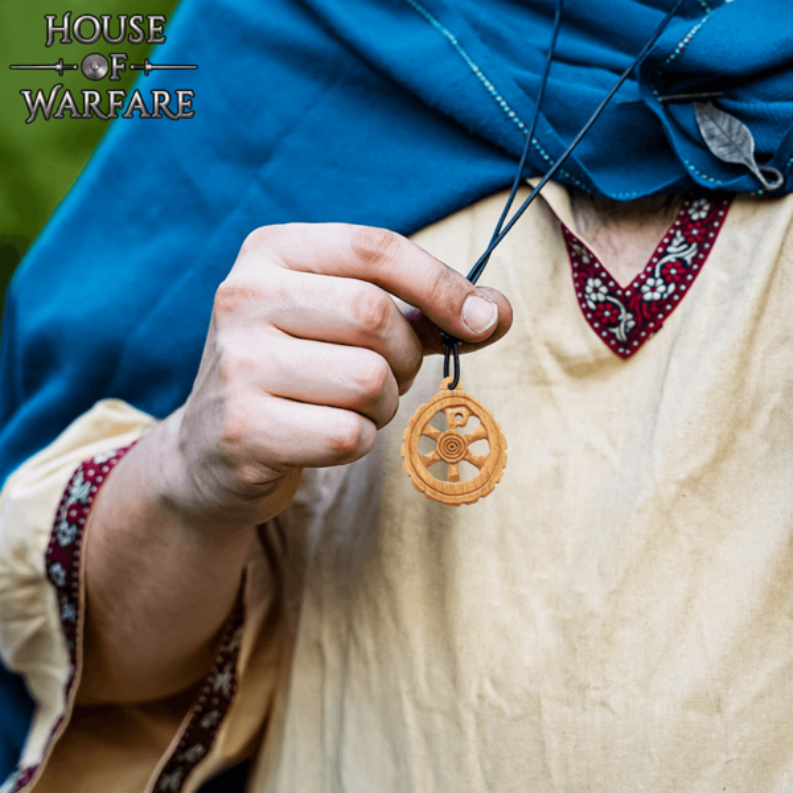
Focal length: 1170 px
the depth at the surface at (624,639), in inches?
17.5 in
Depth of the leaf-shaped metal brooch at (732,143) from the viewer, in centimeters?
45.7 cm
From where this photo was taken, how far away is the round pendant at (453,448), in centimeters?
42.9 cm
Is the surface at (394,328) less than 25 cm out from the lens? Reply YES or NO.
NO
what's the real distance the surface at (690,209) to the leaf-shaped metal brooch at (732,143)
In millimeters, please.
31 mm
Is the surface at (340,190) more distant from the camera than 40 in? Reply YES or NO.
NO
